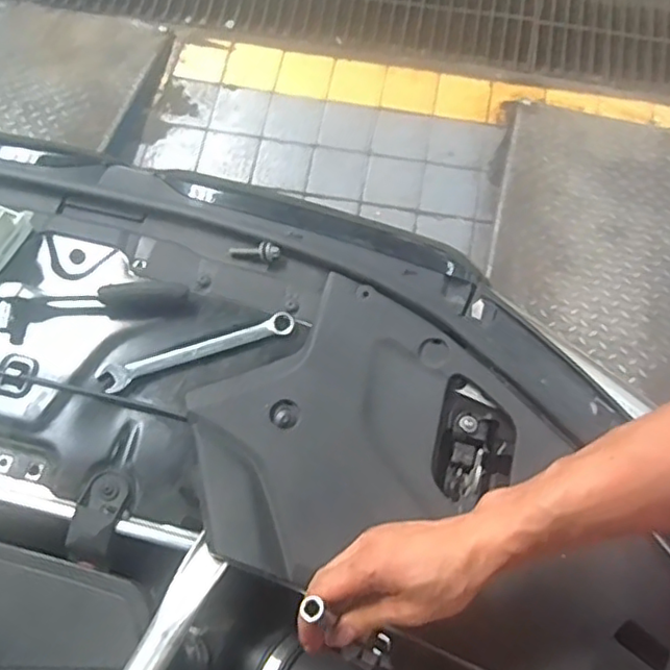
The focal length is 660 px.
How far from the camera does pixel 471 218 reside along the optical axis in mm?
1759

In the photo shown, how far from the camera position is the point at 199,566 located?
59.0 centimetres

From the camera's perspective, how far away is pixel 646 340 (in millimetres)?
1477

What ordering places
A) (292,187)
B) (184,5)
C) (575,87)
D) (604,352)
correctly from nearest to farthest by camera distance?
(604,352), (292,187), (575,87), (184,5)

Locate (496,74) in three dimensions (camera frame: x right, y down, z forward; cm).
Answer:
(47.8, -77.0, 195.3)

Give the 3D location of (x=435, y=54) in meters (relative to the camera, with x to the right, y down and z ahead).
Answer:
(0.306, -0.854, 2.019)

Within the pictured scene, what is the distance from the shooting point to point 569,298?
1.519 metres

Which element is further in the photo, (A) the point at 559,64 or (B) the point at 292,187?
(A) the point at 559,64

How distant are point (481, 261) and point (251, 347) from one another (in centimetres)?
107.0

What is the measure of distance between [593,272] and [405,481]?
1146 mm

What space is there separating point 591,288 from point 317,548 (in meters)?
1.185

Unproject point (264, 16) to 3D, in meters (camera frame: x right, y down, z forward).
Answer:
(-0.228, -1.030, 2.158)

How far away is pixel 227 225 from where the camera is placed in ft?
2.479

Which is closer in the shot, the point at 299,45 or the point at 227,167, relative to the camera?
the point at 227,167

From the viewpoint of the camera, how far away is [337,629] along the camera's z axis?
48.1cm

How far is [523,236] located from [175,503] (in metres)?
1.245

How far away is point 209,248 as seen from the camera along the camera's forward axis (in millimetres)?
743

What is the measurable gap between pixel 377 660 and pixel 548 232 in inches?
49.72

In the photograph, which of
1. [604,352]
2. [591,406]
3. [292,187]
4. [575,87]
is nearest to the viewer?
[591,406]

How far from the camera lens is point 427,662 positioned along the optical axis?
61.6cm

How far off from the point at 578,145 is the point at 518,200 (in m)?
0.276

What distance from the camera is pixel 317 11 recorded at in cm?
215.1

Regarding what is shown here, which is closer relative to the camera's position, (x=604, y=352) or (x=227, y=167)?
(x=604, y=352)
